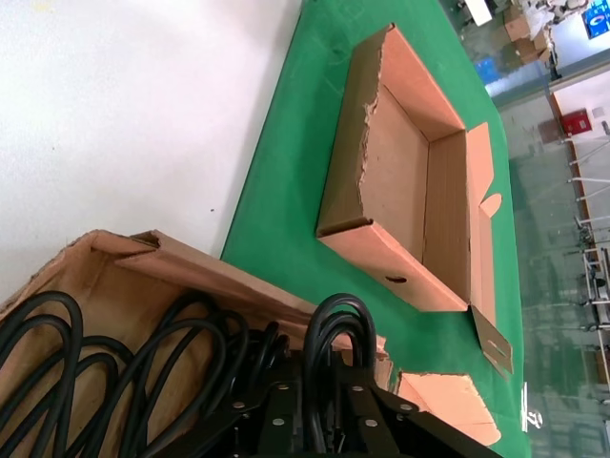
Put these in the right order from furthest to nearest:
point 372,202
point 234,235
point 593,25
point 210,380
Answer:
point 593,25
point 372,202
point 234,235
point 210,380

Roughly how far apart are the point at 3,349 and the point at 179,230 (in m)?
0.102

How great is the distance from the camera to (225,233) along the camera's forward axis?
0.242 meters

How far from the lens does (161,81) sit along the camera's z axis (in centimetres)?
23.4

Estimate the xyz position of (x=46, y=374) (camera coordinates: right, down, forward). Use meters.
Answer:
(-0.107, 0.059, 0.152)

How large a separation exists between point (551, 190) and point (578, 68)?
1834 mm

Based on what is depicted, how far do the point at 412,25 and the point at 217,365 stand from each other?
0.570 metres

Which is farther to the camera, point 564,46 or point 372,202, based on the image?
point 564,46

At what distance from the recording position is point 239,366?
19.9 centimetres

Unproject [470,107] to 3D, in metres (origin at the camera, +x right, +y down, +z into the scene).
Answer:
(0.302, -0.227, 0.685)

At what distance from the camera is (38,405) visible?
14.5 cm

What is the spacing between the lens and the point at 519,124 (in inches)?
157.39

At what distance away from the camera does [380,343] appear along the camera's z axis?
0.806ft

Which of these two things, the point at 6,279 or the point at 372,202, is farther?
the point at 372,202

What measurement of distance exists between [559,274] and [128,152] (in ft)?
14.083

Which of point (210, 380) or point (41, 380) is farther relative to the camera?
point (210, 380)

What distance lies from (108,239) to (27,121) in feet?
0.264

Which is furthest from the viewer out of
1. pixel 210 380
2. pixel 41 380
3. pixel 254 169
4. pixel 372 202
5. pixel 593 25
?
pixel 593 25

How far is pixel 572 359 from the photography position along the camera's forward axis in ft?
10.612

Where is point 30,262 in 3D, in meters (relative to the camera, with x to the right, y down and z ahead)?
(-0.123, 0.014, 0.164)

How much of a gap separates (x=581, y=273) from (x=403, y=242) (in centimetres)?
498.5

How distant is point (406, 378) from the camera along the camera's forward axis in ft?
0.972

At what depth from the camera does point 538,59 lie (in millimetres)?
4591
